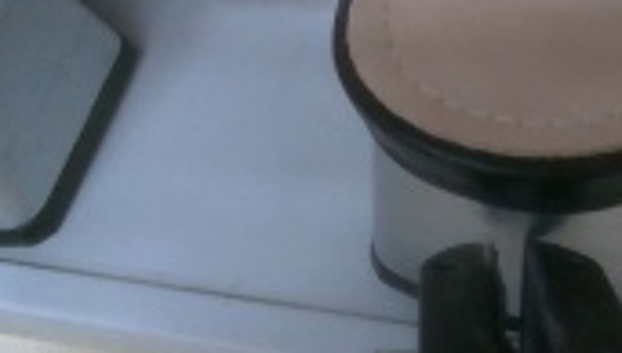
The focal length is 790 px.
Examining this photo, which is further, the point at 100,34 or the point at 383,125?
the point at 100,34

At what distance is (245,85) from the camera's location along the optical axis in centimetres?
16.8

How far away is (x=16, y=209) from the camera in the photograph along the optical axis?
0.520 feet

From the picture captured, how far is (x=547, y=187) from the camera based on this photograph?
8.6 centimetres

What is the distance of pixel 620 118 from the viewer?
8.6cm

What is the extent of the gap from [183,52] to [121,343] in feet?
0.21

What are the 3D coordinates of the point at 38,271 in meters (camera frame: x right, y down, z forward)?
(-0.051, 0.018, 0.159)

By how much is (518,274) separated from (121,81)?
11.1 centimetres

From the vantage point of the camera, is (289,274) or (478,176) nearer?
(478,176)

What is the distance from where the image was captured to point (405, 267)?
11.3 centimetres

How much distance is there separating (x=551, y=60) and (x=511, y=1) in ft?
0.03

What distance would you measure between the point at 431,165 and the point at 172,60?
101 millimetres

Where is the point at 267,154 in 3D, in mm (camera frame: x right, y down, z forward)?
(-8, -4, 158)

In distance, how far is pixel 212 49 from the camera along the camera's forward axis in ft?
0.58

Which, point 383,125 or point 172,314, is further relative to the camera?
point 172,314

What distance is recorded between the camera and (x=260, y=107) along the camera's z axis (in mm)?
164

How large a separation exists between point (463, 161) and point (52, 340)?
0.11m

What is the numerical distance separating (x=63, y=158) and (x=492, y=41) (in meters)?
0.10

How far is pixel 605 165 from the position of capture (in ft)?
0.28

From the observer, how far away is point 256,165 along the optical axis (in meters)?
0.16

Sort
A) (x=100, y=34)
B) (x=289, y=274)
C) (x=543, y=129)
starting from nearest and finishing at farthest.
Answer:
(x=543, y=129) → (x=289, y=274) → (x=100, y=34)

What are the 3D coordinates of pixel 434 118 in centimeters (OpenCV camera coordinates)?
(1.4, -0.7, 9.0)

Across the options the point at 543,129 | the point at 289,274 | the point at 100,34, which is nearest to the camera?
the point at 543,129
